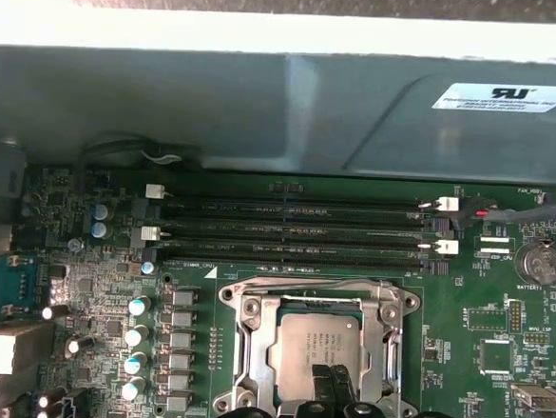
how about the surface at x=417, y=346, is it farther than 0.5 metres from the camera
no
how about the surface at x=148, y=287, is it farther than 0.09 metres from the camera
yes
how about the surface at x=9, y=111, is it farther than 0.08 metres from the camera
yes
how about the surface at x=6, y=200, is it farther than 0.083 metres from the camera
yes
